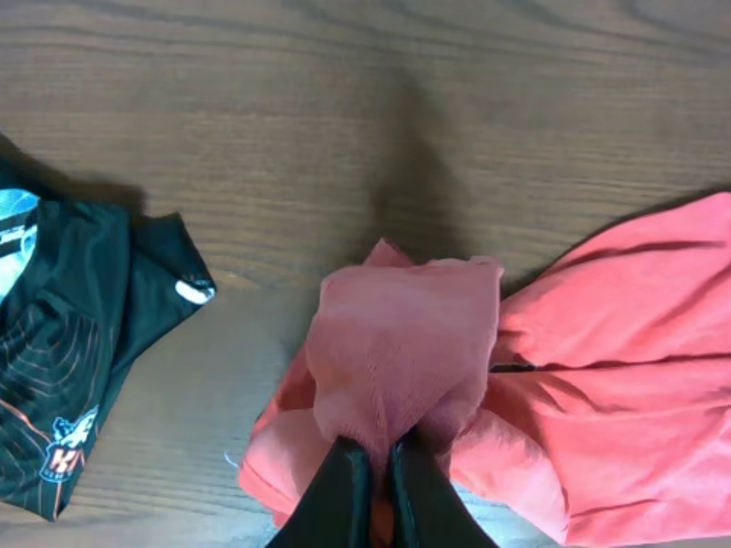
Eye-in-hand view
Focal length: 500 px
| camera range to the surface at x=542, y=81 (mm) | 405 |
| estimated 3D distance, the surface at x=542, y=81 to the surface at x=351, y=239 (mm) | 207 |
| range to the surface at x=258, y=63 (mm) | 414 |
| the surface at x=351, y=239 depth estimate (mm) | 403 |
| depth of the surface at x=58, y=137 (mm) | 415 |
| the surface at x=244, y=98 z distance from camera (mm) | 412 |
| the surface at x=314, y=104 camera distance (mm) | 410 |
